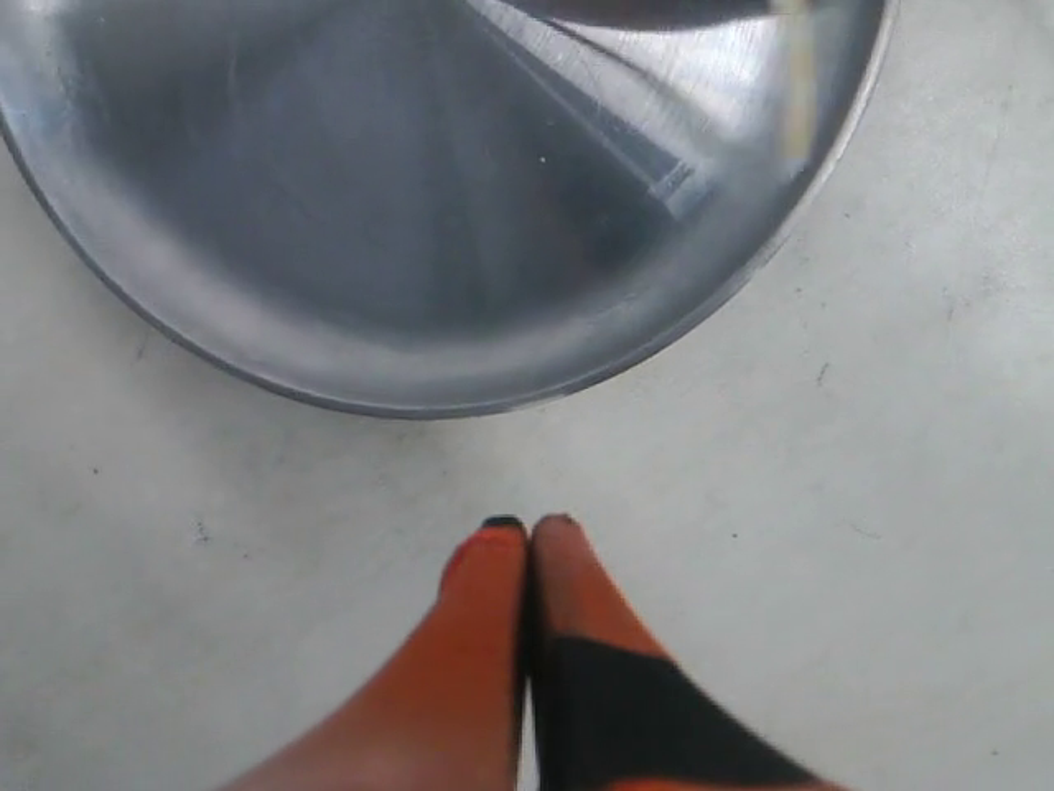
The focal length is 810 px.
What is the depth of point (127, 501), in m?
0.281
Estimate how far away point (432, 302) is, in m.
0.254
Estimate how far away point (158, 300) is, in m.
0.250
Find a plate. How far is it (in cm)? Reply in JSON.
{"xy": [414, 353], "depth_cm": 25.5}
